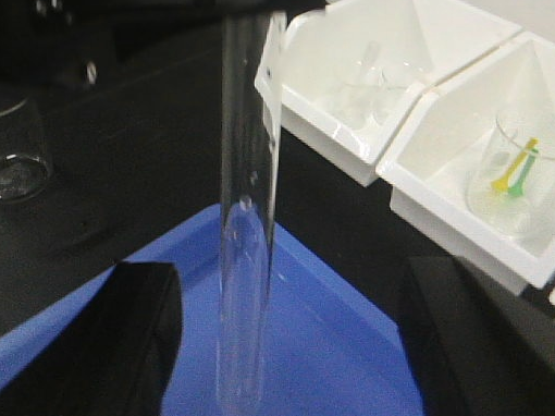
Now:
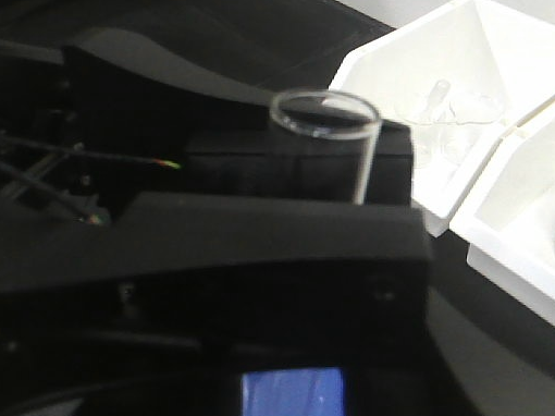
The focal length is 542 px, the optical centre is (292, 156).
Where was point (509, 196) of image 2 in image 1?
[428, 149]
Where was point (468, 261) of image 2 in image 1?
[391, 206]
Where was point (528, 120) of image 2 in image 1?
[446, 82]
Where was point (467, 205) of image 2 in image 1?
[390, 151]
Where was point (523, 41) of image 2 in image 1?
[449, 20]
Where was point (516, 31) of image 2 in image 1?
[442, 10]
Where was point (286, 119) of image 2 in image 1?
moved
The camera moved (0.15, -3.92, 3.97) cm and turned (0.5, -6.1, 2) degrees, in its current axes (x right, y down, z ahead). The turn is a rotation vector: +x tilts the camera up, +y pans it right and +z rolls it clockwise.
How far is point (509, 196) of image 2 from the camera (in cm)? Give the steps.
Match in image 1: (428, 149)
Lens distortion: small
Corrected for the turn = (428, 149) rotated by (-0.5, 6.1, -2) degrees = (491, 148)
Shift in y = 148 - 196 = -48 px
Pixels from centre = 148 - 156 = -8 px
Depth = (focal length * move down - pixels from centre * move ahead) / shift = (542 * (-3.92) - (-8) * 3.97) / (-48) = (-2124.64 - (-31.76)) / (-48) = -2092.88 / (-48) = 43.6 cm
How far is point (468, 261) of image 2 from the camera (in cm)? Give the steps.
Match in image 1: (391, 206)
Lens distortion: small
Corrected for the turn = (391, 206) rotated by (-0.5, 6.1, -2) degrees = (454, 208)
Shift in y = 208 - 261 = -53 px
Pixels from centre = 208 - 156 = 52 px
Depth = (focal length * move down - pixels from centre * move ahead) / shift = (542 * (-3.92) - 52 * 3.97) / (-53) = (-2124.64 - 206.44) / (-53) = -2331.08 / (-53) = 44.0 cm
